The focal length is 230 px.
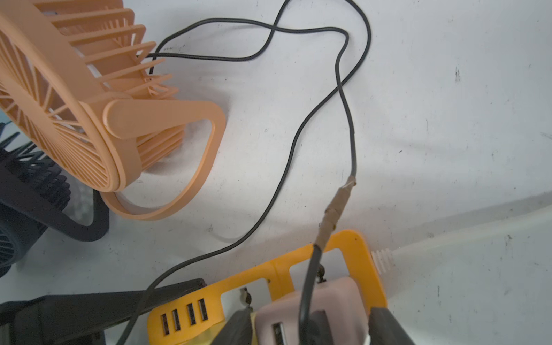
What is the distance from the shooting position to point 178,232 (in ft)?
0.679

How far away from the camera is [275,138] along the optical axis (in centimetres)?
19.9

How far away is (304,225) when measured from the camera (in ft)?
0.565

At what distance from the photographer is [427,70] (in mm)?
172

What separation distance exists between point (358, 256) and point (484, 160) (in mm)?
103

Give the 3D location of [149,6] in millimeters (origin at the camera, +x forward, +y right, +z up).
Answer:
(299, -150, 184)

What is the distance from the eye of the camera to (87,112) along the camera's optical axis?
0.131 metres

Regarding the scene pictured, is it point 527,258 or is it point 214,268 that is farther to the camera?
point 214,268

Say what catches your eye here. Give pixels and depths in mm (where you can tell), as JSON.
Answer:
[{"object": "pale pink USB adapter", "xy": [345, 309]}, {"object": "orange desk fan", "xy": [52, 84], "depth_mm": 124}]

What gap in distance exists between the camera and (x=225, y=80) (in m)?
0.232

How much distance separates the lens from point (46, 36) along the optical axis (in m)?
0.123

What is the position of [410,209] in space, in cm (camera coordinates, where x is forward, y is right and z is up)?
(15.2, 9.1, -2.3)

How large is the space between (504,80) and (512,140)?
0.137ft

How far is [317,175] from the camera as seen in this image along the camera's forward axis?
0.179 metres

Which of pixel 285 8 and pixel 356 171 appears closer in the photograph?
pixel 356 171

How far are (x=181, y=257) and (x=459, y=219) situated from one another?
20.9 centimetres

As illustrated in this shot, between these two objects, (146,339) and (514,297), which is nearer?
(514,297)

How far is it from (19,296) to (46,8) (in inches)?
10.58
